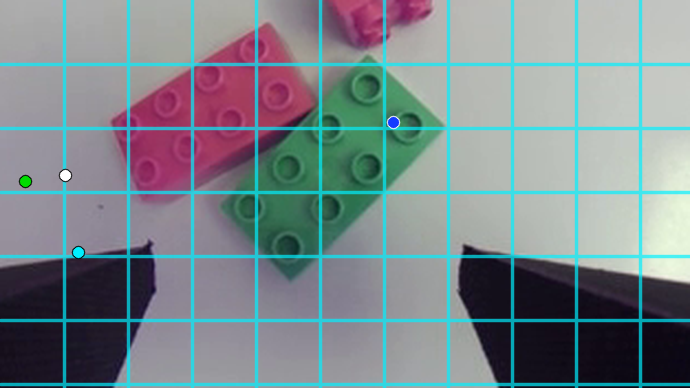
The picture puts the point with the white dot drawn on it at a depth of 18 centimeters.
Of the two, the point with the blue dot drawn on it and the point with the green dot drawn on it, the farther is the point with the green dot drawn on it.
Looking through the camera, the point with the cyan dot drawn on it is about 17 centimeters away.
